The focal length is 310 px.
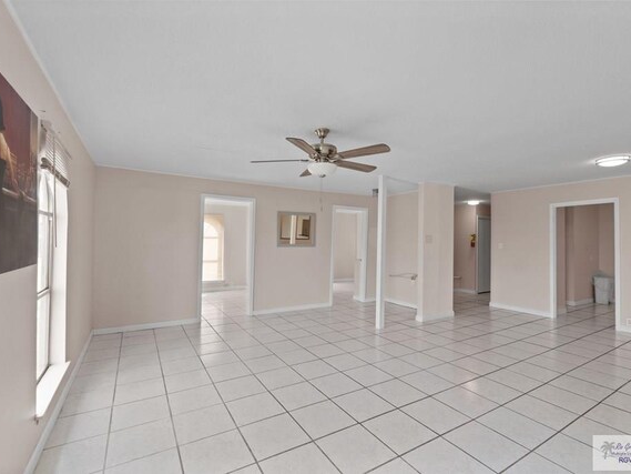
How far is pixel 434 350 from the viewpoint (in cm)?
391

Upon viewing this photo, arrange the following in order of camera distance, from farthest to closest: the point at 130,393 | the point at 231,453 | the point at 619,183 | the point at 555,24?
the point at 619,183 → the point at 130,393 → the point at 231,453 → the point at 555,24

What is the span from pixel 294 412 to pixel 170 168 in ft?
12.3

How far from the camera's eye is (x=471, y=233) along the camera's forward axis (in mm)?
8396

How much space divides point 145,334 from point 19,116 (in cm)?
369

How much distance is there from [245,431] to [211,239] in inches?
277

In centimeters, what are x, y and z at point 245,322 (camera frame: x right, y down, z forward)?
(-117, 143, 521)

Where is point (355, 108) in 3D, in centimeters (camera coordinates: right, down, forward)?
(32, -101, 242)

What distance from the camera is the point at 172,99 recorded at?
93.3 inches

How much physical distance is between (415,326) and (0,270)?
4880 millimetres

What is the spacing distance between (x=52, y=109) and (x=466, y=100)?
2986 millimetres

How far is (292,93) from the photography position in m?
2.23

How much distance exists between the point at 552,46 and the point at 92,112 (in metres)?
3.30

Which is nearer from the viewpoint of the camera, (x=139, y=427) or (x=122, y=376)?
(x=139, y=427)

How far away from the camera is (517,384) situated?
2951mm

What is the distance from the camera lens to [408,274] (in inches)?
255

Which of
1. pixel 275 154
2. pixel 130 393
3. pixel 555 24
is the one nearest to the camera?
pixel 555 24

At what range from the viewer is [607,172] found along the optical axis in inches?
176

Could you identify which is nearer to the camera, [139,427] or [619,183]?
[139,427]

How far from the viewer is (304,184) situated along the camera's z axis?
5.82 m

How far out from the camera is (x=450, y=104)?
7.70ft

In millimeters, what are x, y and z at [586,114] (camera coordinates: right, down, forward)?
(2197, -989, 2472)
